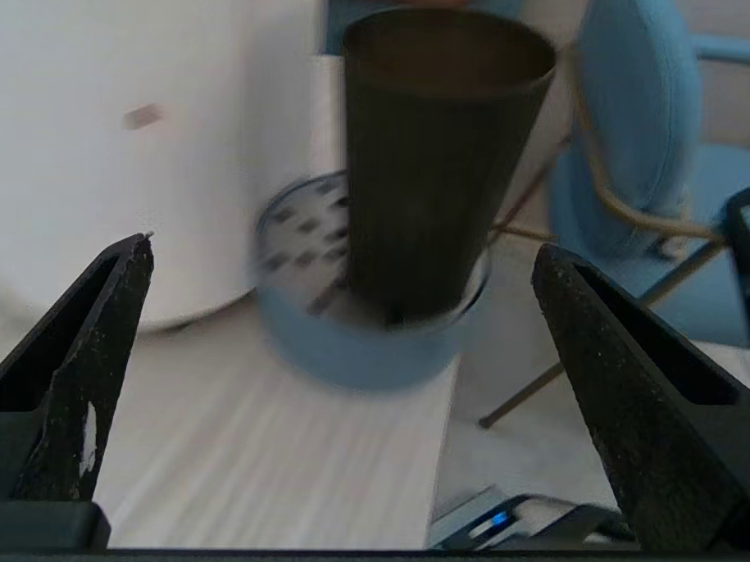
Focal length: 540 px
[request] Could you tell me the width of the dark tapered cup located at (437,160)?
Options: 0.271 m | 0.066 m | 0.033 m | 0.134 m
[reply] 0.066 m
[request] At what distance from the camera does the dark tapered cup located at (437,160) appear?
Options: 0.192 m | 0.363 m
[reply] 0.192 m
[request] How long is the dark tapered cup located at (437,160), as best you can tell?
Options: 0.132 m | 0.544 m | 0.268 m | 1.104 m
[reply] 0.132 m
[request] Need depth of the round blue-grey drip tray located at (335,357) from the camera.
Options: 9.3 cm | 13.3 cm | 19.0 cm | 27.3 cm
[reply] 27.3 cm
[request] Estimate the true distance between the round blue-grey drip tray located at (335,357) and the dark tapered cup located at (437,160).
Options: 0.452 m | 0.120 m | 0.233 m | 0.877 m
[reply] 0.120 m
